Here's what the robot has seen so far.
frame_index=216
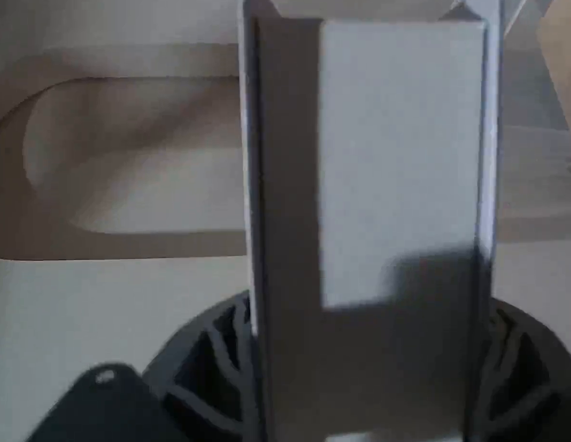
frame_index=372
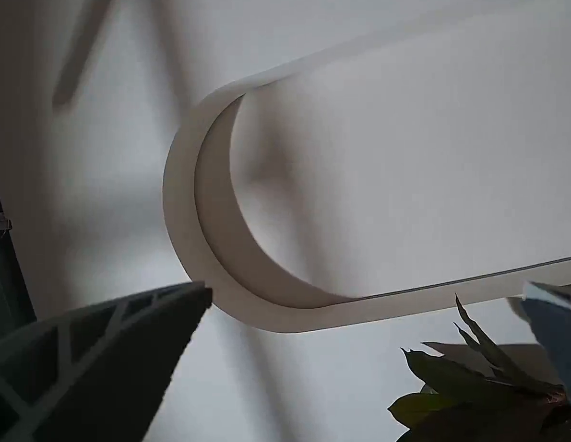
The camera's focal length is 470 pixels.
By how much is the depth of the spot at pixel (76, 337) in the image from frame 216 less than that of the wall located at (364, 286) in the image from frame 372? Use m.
0.33
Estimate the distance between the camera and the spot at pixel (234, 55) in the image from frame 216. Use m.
1.71
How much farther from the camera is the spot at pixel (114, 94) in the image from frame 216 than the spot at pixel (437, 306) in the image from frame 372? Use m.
0.49
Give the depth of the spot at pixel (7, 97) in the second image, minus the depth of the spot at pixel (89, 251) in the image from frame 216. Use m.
0.26
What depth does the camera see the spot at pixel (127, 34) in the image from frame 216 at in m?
1.68
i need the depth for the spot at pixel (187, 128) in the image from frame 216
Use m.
1.74
